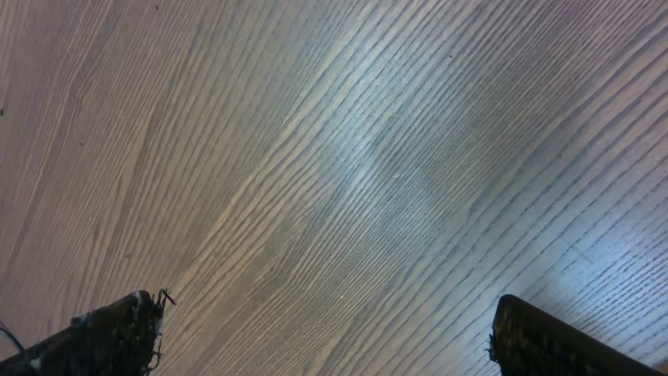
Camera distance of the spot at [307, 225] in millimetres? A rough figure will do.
315 mm.
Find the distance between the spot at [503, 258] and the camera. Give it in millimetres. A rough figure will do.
271 mm.
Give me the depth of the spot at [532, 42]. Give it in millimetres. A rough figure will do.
237 mm.
